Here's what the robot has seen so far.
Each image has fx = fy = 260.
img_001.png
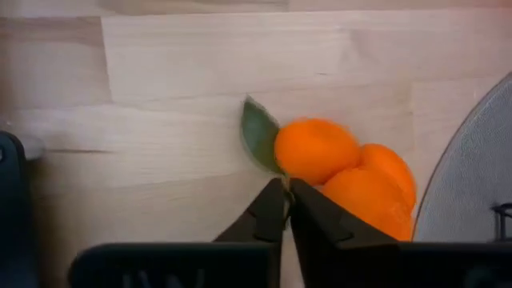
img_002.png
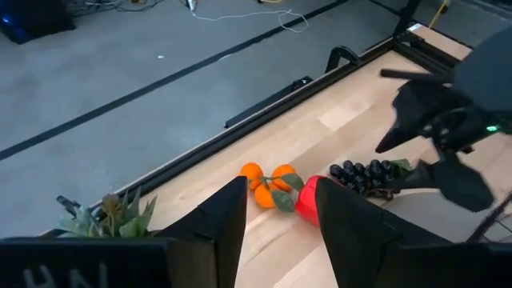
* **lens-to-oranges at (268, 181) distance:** 17.5 inches
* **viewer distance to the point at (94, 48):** 83.8 inches
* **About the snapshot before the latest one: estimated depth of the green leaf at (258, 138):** 6.1 inches
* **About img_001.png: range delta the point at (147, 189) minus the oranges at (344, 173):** 1.4 inches
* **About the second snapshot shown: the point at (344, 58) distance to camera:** 27.5 inches
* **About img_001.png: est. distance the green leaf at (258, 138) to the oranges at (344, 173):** 2.1 inches
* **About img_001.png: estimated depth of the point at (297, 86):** 6.7 inches
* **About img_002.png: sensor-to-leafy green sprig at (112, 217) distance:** 13.6 inches
